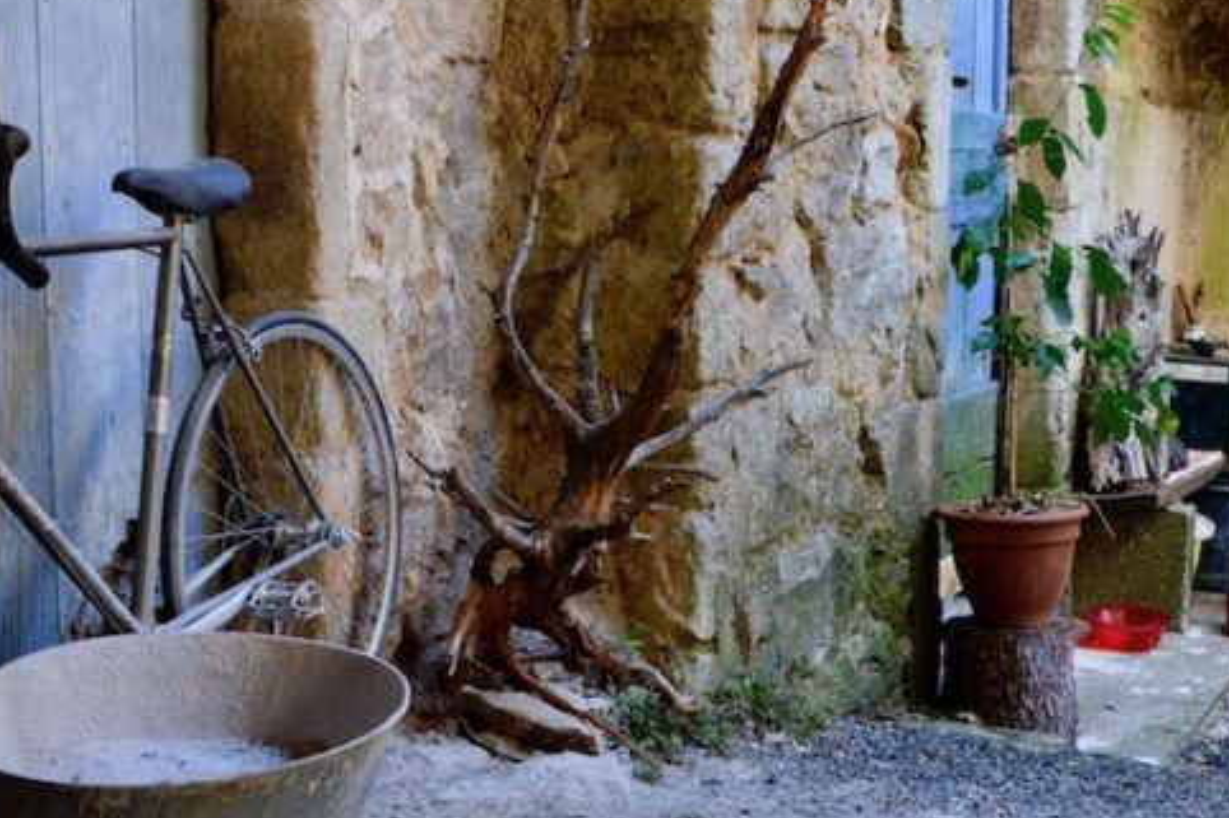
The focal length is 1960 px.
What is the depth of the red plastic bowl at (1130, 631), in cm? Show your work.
Edges: (1083, 621), (1167, 630)
True size ~ 22.8 cm
Size in pixels = sqrt((1167 - 1083)**2 + (630 - 621)**2) = 84 px
Distance = focal length * true size / size in pixels = 1960 * 22.8 / 84 = 532.0 cm
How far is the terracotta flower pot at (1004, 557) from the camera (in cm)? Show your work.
Edges: (939, 512), (1087, 512)
True size ~ 32.6 cm
Size in pixels = 1087 - 939 = 148 px
Distance = focal length * true size / size in pixels = 1960 * 32.6 / 148 = 431.7 cm
